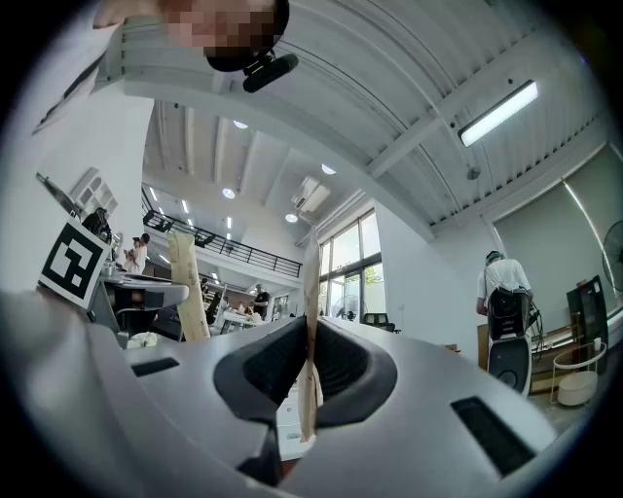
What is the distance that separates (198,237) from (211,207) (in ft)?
4.82

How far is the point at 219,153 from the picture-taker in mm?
4567

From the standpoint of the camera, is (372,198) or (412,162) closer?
(412,162)

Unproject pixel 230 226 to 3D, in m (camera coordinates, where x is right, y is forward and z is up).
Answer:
(-3.947, 6.571, 0.977)

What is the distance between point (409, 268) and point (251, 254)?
571.6 centimetres

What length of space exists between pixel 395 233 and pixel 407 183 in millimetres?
1666

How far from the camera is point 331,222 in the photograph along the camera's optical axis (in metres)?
5.65

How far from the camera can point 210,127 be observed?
12.218ft

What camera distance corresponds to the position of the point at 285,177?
5419 millimetres

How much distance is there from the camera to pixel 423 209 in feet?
6.86

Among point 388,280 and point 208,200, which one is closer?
point 388,280

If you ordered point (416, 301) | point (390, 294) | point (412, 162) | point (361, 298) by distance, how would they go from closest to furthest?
point (412, 162), point (416, 301), point (390, 294), point (361, 298)

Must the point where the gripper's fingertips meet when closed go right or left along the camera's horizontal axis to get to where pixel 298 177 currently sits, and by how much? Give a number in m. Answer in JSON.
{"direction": "left", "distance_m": 0.504}

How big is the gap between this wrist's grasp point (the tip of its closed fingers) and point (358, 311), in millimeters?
4168

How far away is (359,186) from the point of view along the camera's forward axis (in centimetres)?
164.0

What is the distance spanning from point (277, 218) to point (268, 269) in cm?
263.9

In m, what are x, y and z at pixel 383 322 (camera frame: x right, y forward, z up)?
(0.915, 1.654, -0.979)

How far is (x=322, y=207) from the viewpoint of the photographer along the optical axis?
631.5 cm

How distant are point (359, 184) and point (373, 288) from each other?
2.87 meters

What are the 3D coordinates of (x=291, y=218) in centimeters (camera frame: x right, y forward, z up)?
(-80.8, 582.3, 112.6)

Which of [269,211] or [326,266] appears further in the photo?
[269,211]

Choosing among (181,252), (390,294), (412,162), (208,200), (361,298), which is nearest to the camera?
(181,252)

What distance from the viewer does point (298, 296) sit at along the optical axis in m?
6.18

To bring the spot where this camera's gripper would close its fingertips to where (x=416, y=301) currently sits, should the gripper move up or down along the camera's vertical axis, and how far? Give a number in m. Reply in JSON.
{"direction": "down", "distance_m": 0.975}

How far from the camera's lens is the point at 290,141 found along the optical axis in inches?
49.16

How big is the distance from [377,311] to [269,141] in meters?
6.11

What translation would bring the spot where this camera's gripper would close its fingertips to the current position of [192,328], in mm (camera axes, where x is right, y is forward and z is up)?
(-184, 72, -79)
